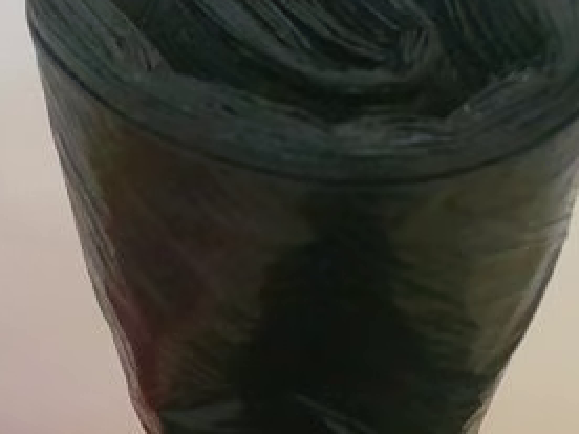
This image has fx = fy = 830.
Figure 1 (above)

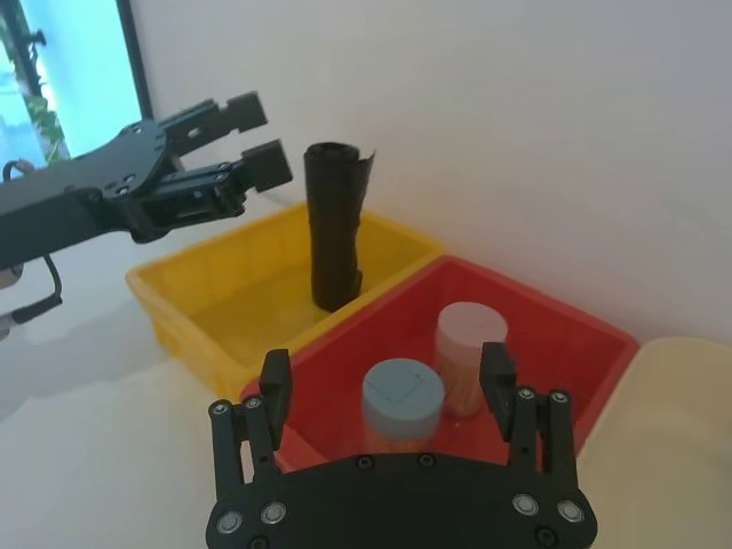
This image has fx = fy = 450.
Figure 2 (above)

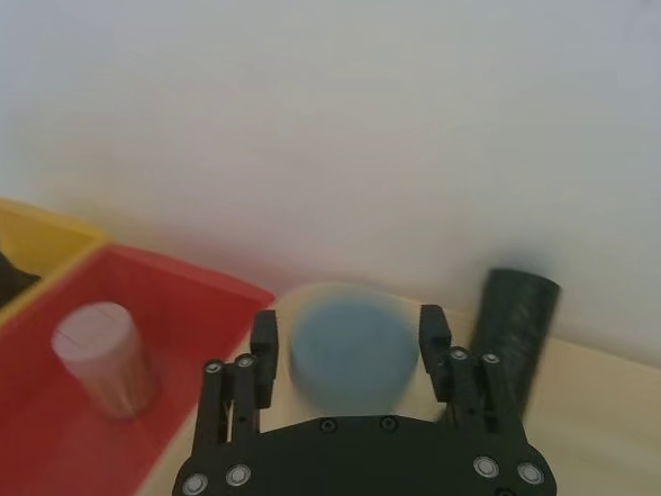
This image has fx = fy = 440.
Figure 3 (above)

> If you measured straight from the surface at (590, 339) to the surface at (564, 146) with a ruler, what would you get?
143 mm.
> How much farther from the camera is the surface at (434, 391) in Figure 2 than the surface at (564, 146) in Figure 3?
57 mm.
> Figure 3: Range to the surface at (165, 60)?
281 mm.
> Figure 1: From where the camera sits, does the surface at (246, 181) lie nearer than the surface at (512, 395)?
Yes.
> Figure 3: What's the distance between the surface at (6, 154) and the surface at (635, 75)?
519 mm.
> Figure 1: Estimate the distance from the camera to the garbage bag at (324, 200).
68 mm.
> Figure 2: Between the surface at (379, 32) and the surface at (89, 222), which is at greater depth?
The surface at (379, 32).
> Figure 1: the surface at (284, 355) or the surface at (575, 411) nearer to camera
The surface at (284, 355).
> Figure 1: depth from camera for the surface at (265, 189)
68 mm.
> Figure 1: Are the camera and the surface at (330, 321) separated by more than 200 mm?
No.
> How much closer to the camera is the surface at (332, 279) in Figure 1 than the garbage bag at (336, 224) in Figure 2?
313 mm.
